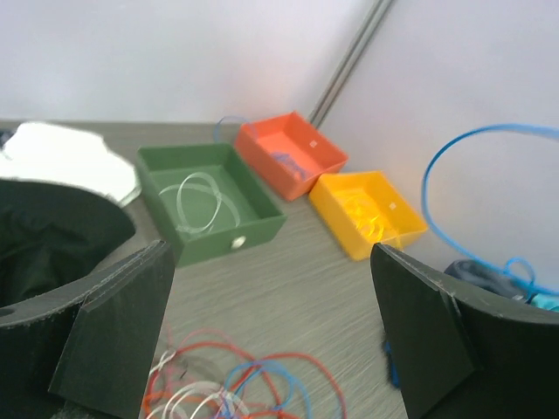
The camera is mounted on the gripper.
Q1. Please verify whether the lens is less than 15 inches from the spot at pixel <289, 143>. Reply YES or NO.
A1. NO

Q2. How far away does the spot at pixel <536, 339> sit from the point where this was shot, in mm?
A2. approximately 56 millimeters

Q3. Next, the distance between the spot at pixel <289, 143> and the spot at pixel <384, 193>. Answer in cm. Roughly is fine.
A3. approximately 26 centimeters

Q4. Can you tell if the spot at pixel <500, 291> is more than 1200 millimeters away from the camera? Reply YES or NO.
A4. NO

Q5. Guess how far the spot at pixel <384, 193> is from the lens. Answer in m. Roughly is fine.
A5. approximately 0.80 meters

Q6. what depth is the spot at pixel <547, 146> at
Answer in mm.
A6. approximately 573 millimeters

